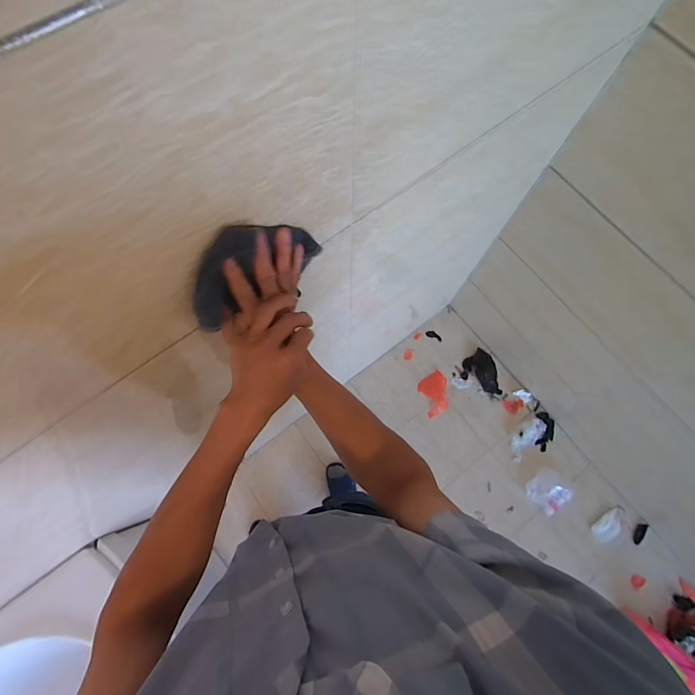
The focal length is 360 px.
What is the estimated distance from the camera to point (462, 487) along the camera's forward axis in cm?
136.6

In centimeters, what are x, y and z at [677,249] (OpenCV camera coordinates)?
(66.8, -19.9, 73.1)

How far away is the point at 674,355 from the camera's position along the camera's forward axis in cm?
86.9

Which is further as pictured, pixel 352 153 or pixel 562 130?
pixel 562 130

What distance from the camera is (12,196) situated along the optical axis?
0.201 m

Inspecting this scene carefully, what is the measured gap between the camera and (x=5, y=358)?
0.291 meters

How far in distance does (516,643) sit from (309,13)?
1.366ft

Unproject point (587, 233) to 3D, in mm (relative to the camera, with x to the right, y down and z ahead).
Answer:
(600, -286, 903)

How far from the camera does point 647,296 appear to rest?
848mm

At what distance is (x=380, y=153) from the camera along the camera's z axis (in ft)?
1.274

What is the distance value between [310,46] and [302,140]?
6.9 centimetres

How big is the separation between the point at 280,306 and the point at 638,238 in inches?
32.96

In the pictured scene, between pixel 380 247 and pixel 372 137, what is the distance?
0.255m

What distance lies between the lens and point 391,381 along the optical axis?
1.570m

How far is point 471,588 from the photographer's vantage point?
27.2 cm

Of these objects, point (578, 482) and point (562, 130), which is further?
point (578, 482)

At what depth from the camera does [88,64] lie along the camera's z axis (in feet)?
0.581

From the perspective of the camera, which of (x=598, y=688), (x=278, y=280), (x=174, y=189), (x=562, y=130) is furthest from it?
(x=562, y=130)

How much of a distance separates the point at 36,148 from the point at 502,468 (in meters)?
1.630

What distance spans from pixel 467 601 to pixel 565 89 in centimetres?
71.3

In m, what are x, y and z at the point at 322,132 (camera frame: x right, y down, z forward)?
(-0.022, -0.184, 0.309)

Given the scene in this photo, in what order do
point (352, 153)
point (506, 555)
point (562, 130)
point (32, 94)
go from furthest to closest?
point (562, 130) → point (352, 153) → point (506, 555) → point (32, 94)

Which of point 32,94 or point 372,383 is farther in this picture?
point 372,383
